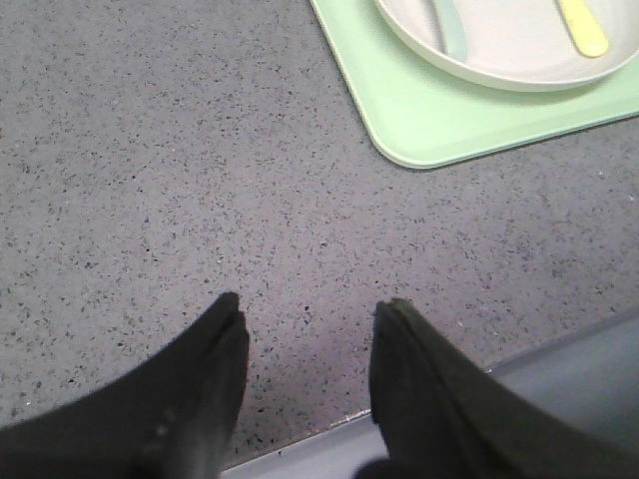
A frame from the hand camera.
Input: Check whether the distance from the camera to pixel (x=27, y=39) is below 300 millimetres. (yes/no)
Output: No.
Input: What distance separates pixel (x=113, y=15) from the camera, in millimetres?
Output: 373 millimetres.
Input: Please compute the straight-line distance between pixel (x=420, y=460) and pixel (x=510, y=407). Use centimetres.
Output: 2.3 centimetres.
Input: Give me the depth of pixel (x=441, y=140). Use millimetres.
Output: 338 millimetres.
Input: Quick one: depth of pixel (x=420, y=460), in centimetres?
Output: 8.8 centimetres.
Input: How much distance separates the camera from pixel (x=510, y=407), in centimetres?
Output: 7.4 centimetres.
